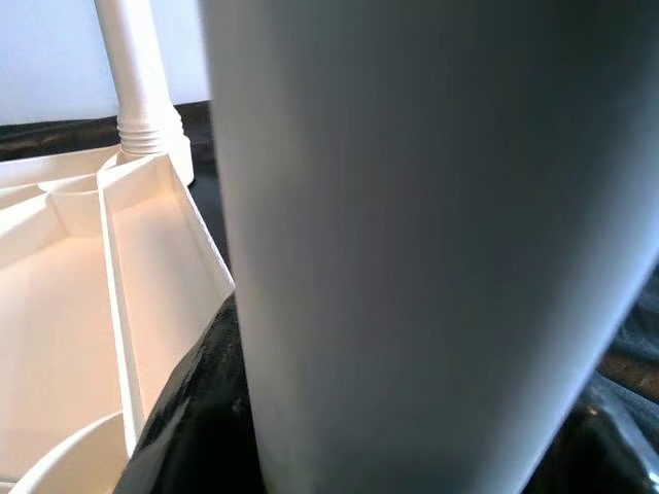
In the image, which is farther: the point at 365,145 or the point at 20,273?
the point at 20,273

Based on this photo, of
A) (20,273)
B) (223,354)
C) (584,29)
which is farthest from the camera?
(20,273)

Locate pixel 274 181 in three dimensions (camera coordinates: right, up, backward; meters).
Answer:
(-0.007, 0.007, -0.049)

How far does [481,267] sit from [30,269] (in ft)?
0.980

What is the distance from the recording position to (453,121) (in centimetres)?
4.0

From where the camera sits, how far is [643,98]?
1.54 inches

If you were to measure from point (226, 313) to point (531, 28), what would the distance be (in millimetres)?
62

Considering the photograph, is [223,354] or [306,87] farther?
[223,354]

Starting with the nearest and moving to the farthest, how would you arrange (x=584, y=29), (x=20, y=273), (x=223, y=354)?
1. (x=584, y=29)
2. (x=223, y=354)
3. (x=20, y=273)

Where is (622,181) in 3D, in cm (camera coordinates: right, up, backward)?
(3.0, 0.6, -4.3)

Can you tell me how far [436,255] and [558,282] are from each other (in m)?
0.015

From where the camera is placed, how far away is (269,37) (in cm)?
4.4

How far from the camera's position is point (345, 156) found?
44 mm

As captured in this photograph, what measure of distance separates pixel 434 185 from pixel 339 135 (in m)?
0.011

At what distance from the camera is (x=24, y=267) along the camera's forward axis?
10.30 inches

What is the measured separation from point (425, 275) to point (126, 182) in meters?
0.321

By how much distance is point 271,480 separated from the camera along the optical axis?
6.2 centimetres

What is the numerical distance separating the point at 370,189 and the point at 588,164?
0.022 metres

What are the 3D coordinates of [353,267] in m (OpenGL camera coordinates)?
(0.003, -0.003, -0.047)

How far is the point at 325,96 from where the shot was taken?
4.3 centimetres

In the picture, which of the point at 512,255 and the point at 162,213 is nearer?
the point at 512,255

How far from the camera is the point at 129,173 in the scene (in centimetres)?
31.9

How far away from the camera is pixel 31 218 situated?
280 millimetres
